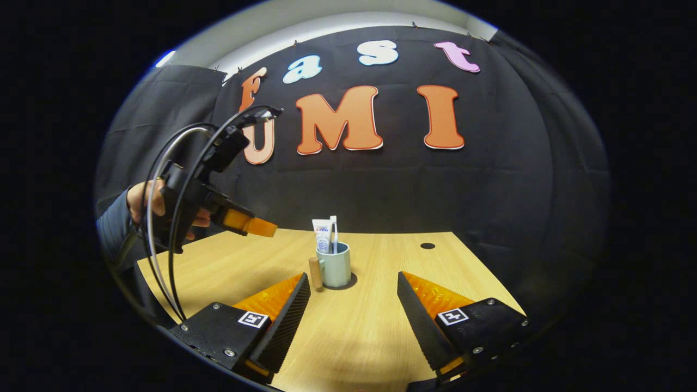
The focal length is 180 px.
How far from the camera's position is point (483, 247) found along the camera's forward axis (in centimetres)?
60.0

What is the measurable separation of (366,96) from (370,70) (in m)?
0.164

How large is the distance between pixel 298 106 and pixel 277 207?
0.548m

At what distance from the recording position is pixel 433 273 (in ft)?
1.229

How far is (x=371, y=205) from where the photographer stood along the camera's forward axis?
0.698m

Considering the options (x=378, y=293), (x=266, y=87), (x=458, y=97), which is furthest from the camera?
(x=266, y=87)

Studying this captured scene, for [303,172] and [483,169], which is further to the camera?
[303,172]

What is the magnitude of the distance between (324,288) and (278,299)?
29.2cm

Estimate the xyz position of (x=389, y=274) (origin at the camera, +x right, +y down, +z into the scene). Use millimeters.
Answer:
(96, 210, 404)

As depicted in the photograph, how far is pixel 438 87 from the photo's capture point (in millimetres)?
481

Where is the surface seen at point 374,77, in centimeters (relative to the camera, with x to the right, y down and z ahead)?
(9.1, -57.4, 53.4)

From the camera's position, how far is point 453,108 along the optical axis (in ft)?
1.607

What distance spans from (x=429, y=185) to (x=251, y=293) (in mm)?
680

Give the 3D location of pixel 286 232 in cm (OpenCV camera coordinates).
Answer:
(-30.4, 16.4, 75.9)

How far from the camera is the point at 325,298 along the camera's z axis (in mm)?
311

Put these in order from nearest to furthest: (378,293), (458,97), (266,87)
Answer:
1. (378,293)
2. (458,97)
3. (266,87)

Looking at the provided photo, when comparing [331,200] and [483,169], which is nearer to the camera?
[483,169]

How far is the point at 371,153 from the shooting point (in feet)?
2.080

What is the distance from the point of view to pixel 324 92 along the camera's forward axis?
23.65 inches

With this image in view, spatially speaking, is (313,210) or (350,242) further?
(313,210)

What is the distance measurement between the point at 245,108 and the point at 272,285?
3.293ft

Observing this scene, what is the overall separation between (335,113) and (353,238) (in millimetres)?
576

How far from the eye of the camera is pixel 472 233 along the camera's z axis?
60.6 cm
